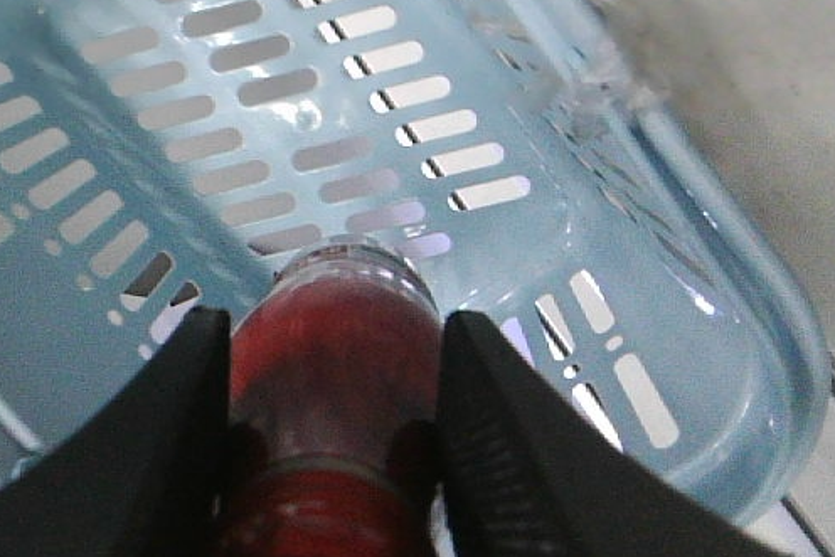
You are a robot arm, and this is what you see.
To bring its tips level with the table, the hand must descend 0.184 m.
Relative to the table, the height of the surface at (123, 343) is 0.017 m.
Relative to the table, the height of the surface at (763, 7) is 0.000 m.
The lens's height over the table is 0.305 m.
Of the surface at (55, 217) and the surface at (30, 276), the surface at (30, 276) is higher.
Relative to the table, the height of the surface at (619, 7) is 0.000 m.
